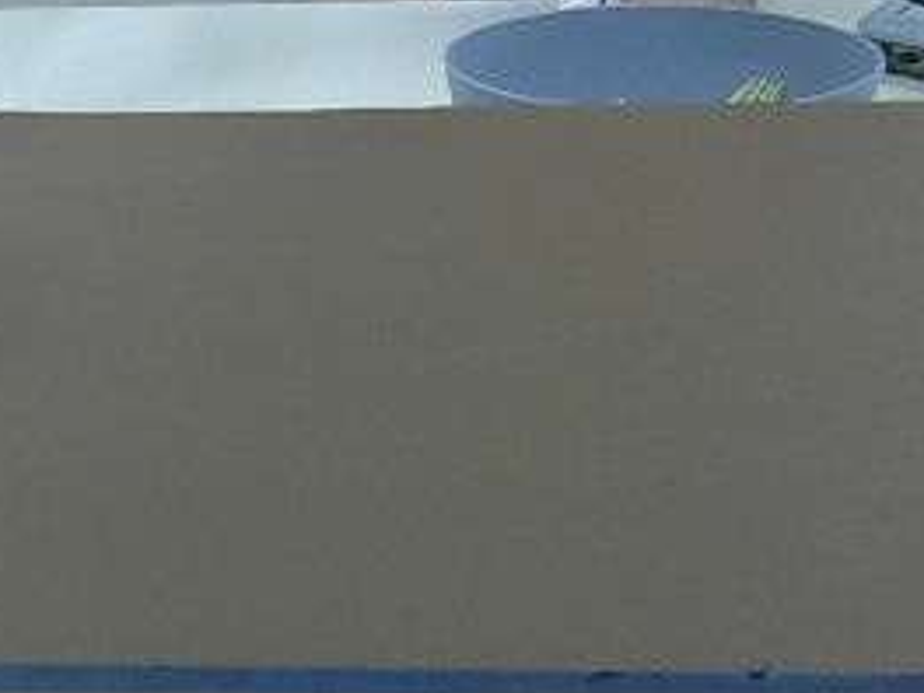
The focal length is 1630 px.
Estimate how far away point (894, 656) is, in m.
0.321
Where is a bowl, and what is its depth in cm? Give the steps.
Position in the image: (586, 54)
Endpoints: (449, 54), (883, 54)
Span in pixels = 883 - 449 = 434 px
Real span ~ 19.7 cm
Depth = focal length * real span / span in pixels = 1630 * 19.7 / 434 = 74.0 cm
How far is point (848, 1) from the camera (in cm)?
120.7
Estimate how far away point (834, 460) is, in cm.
39.1
